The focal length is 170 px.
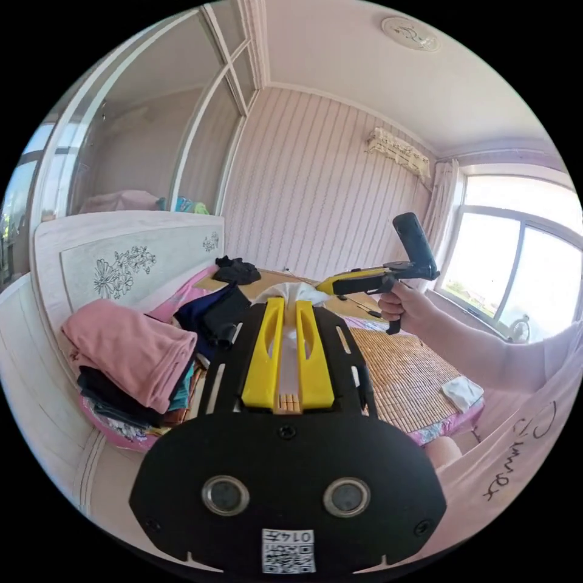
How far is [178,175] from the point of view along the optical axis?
81.3 cm

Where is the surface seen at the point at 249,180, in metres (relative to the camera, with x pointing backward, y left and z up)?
(-1.684, 0.540, 1.370)

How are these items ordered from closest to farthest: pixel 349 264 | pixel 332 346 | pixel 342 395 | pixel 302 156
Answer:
1. pixel 342 395
2. pixel 332 346
3. pixel 302 156
4. pixel 349 264

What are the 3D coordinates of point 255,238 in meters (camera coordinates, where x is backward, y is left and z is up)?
(-1.980, 0.481, 0.710)

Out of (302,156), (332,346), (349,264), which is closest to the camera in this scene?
(332,346)

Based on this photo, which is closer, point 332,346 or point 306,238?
point 332,346

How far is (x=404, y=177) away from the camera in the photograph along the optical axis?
1.736 meters

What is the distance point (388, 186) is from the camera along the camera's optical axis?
1.796 m

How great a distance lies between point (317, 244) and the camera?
6.778 ft

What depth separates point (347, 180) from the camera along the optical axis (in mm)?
1757

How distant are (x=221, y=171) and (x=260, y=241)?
0.977 m

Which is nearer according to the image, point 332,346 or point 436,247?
point 332,346

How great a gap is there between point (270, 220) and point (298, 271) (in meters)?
0.730

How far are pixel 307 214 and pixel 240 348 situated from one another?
6.889 ft

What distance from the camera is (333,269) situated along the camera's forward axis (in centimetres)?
222.0

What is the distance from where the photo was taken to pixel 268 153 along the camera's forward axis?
157.3 centimetres

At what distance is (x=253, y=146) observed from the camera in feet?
4.959

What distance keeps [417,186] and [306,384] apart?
9.702 ft

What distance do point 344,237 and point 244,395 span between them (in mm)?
2243

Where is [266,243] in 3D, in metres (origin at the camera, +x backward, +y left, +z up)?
(-2.015, 0.357, 0.654)

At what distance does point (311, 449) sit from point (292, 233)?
211.3 cm

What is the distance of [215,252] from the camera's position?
1.734 metres

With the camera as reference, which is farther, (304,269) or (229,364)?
(304,269)
